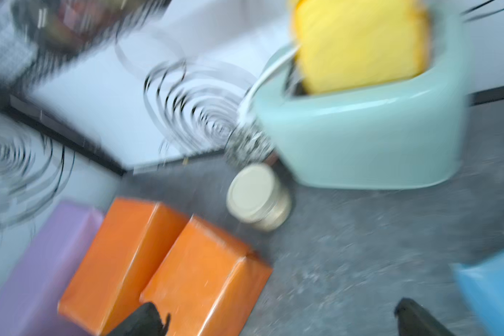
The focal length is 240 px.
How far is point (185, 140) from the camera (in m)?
0.612
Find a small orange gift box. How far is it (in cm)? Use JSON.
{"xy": [206, 285], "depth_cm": 31.1}
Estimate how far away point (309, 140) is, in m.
0.283
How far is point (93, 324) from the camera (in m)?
0.327
